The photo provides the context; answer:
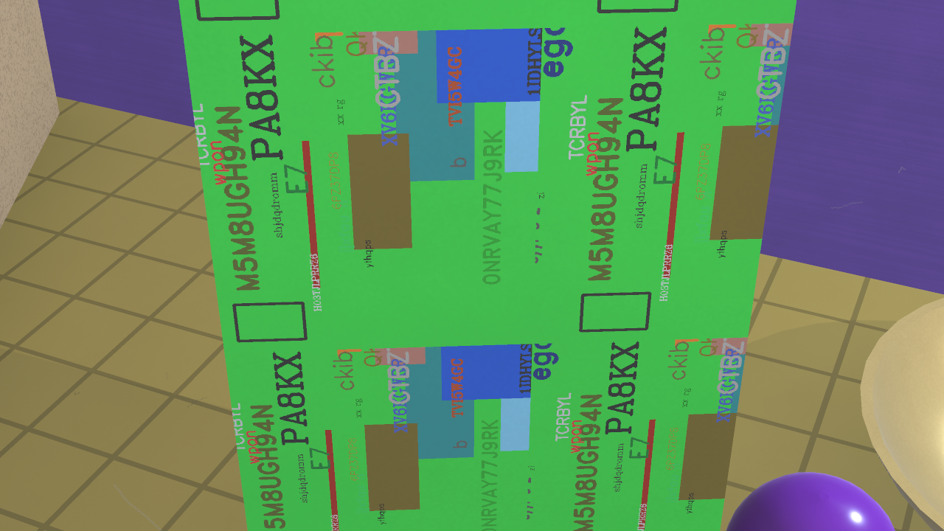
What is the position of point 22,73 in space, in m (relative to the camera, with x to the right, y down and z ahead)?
(-0.164, -0.070, 0.481)

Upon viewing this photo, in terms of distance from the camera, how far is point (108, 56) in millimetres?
969

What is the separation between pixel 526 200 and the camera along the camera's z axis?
8.48 inches

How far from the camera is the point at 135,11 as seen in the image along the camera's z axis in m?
0.936

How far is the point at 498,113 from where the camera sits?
0.206 m

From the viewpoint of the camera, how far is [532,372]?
0.235 metres

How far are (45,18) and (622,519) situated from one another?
0.830 m

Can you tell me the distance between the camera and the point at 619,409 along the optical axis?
24.1 centimetres

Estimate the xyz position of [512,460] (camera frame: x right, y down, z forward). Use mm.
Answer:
(8, 36, 247)

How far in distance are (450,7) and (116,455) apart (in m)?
0.208

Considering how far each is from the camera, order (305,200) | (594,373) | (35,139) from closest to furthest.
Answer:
(305,200), (594,373), (35,139)

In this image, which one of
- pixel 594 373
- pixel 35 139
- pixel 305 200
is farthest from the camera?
pixel 35 139

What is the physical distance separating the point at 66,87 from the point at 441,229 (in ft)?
2.792

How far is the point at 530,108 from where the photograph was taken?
0.206 meters

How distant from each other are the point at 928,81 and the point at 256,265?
0.593 metres

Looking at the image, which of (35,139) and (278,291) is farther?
(35,139)

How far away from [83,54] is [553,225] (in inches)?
32.71

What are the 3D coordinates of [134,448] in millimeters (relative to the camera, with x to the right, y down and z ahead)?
(-92, 50, 361)

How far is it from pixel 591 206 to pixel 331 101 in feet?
0.151

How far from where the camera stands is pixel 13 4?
47.2 centimetres

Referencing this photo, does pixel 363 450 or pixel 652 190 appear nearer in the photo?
pixel 652 190

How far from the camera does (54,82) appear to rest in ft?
3.298
